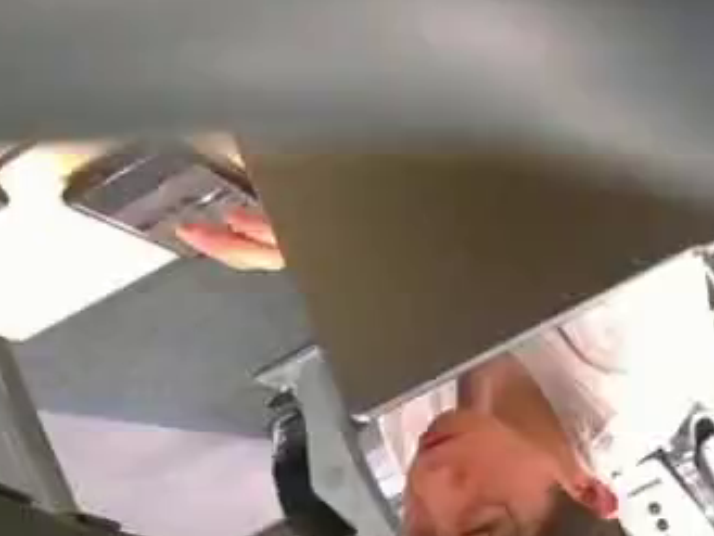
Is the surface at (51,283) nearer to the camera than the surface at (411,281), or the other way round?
the surface at (411,281)

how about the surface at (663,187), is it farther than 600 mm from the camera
no

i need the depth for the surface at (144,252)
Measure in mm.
686 mm

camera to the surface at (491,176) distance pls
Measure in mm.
348 mm

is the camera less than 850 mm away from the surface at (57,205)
yes

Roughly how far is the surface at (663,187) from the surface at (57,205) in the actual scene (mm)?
386 mm

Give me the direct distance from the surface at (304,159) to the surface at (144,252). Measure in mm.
335 mm

